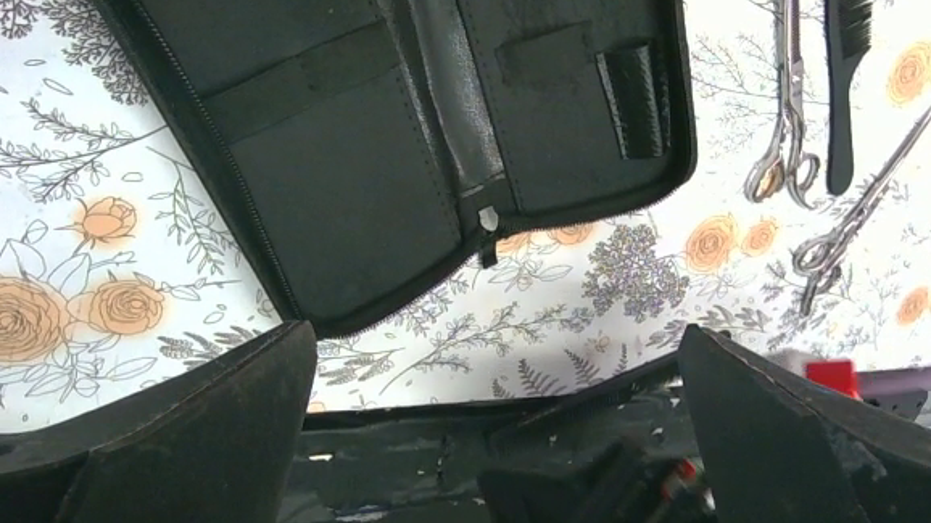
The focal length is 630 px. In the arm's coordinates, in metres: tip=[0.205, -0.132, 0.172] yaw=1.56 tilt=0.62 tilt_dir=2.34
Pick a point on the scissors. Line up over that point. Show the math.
Scissors: at (817, 259)
Spot straight below the gripper: (346, 170)
Error right in the picture ≈ 0.322 m
Error up in the picture ≈ -0.113 m
Picture right, in the arm's axes = (cos(yaw), sin(yaw)) = (cos(1.56), sin(1.56)) = (0.011, 1.000)
Picture up, in the arm's axes = (-sin(yaw), cos(yaw)) = (-1.000, 0.011)
Move = error right × picture right + error up × picture up = 0.322 × (0.011, 1.000) + (-0.113) × (-1.000, 0.011) = (0.117, 0.321) m
Target = tip + move = (0.205, -0.132) + (0.117, 0.321) = (0.322, 0.189) m
Length of the move = √(0.117² + 0.321²) = 0.342 m
Lined up already (within 0.02 m)? 0.342 ≥ 0.02, so no
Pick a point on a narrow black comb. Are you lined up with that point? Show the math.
Narrow black comb: at (854, 23)
Spot straight below the gripper: (346, 170)
Error right in the picture ≈ 0.300 m
Error up in the picture ≈ 0.046 m
Picture right, in the arm's axes = (cos(yaw), sin(yaw)) = (cos(1.56), sin(1.56)) = (0.011, 1.000)
Picture up, in the arm's axes = (-sin(yaw), cos(yaw)) = (-1.000, 0.011)
Move = error right × picture right + error up × picture up = 0.300 × (0.011, 1.000) + 0.046 × (-1.000, 0.011) = (-0.043, 0.301) m
Target = tip + move = (0.205, -0.132) + (-0.043, 0.301) = (0.162, 0.169) m
Length of the move = √((-0.043)² + 0.301²) = 0.304 m
Lined up (within 0.02 m)? 0.304 ≥ 0.02, so no
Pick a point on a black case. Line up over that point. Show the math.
Black case: at (406, 70)
Spot straight below the gripper: (346, 170)
Error right in the picture ≈ 0.030 m
Error up in the picture ≈ 0.038 m
Picture right, in the arm's axes = (cos(yaw), sin(yaw)) = (cos(1.56), sin(1.56)) = (0.011, 1.000)
Picture up, in the arm's axes = (-sin(yaw), cos(yaw)) = (-1.000, 0.011)
Move = error right × picture right + error up × picture up = 0.030 × (0.011, 1.000) + 0.038 × (-1.000, 0.011) = (-0.038, 0.030) m
Target = tip + move = (0.205, -0.132) + (-0.038, 0.030) = (0.167, -0.102) m
Length of the move = √((-0.038)² + 0.030²) = 0.048 m
Lined up already (within 0.02 m)? 0.048 ≥ 0.02, so no
